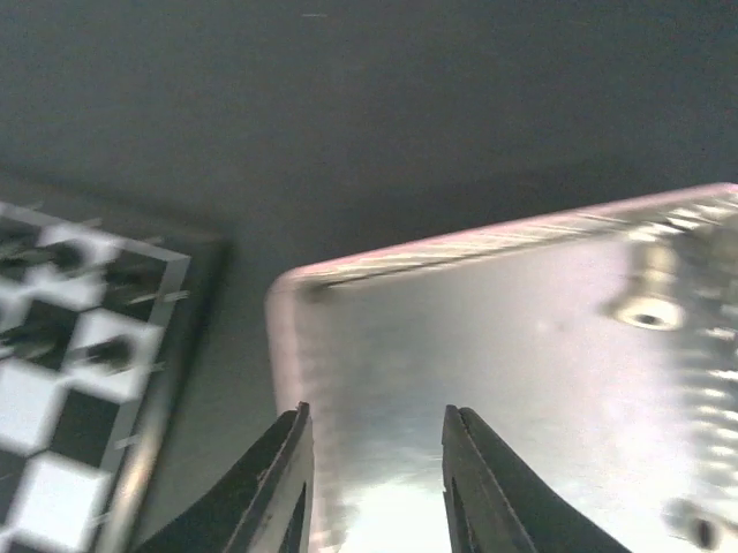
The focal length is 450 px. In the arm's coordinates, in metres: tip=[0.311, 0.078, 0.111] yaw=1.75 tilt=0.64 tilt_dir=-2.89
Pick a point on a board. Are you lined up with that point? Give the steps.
Board: at (98, 302)
Going straight down, the gripper lands at: (389, 399)
Error right in the picture ≈ -0.126 m
Error up in the picture ≈ 0.042 m
Picture right, in the arm's axes = (cos(yaw), sin(yaw)) = (cos(1.75), sin(1.75)) = (-0.178, 0.984)
Picture up, in the arm's axes = (-sin(yaw), cos(yaw)) = (-0.984, -0.178)
Move = error right · picture right + error up · picture up = -0.126 · (-0.178, 0.984) + 0.042 · (-0.984, -0.178) = (-0.019, -0.131) m
Goal = tip + move = (0.311, 0.078) + (-0.019, -0.131) = (0.292, -0.053) m
Length of the move = √((-0.019)² + (-0.131)²) = 0.132 m
Lined up (within 0.02 m)? 0.132 ≥ 0.02, so no
